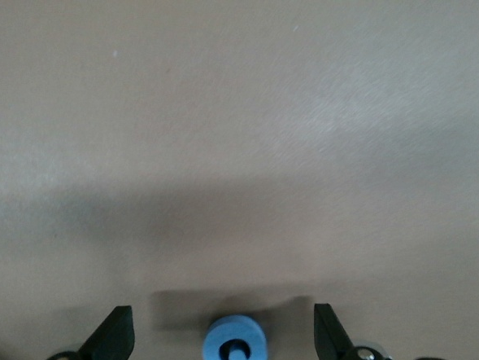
* **planar TCP move to the curled blue foam letter located at <234, 346>:** Right: 0.006 metres, then down: 0.014 metres
